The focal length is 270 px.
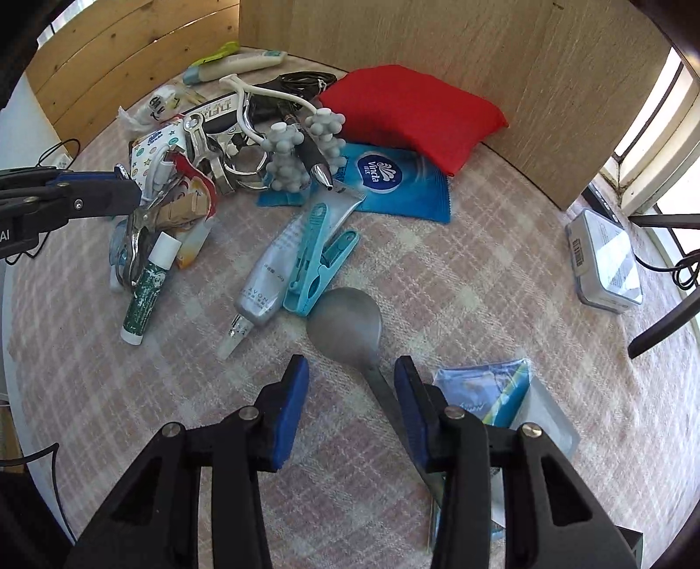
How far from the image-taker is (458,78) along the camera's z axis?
156 mm

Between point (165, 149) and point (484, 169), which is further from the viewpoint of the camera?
point (484, 169)

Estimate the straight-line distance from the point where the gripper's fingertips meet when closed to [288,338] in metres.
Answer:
0.04

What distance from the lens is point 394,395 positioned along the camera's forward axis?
120 millimetres

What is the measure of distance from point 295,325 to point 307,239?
0.04 meters

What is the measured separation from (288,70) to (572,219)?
1.095ft

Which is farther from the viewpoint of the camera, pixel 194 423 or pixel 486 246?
pixel 486 246

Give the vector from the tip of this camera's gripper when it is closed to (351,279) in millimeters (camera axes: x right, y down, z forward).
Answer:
(-1, -43, 14)

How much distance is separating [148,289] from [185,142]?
0.380ft

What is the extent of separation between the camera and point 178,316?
5.35 inches

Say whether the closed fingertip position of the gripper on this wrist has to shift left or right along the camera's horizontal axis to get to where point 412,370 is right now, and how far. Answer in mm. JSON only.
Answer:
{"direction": "right", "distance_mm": 24}

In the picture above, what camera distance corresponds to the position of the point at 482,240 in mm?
151

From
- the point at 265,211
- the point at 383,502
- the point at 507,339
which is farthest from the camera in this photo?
the point at 265,211

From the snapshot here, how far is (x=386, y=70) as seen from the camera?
0.17 m

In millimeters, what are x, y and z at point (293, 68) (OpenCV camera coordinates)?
(-68, -269, 236)

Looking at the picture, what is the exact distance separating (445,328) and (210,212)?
14.0 cm

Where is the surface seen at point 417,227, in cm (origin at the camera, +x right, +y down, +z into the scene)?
(4.0, -3.8, 15.4)

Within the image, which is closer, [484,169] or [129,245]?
[129,245]

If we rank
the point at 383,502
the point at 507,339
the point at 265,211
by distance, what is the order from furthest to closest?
the point at 265,211
the point at 507,339
the point at 383,502

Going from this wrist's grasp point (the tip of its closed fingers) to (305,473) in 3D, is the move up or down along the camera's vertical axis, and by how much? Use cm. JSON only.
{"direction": "down", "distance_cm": 5.3}

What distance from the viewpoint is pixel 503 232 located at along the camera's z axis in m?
0.15

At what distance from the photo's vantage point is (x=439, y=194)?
0.16 meters

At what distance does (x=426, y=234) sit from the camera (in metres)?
0.15

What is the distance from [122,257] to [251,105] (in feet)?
0.51

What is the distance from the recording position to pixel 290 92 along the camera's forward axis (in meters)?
0.20

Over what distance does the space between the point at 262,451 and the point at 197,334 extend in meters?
0.09

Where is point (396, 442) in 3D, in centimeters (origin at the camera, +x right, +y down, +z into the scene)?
(2.2, 7.3, 11.4)
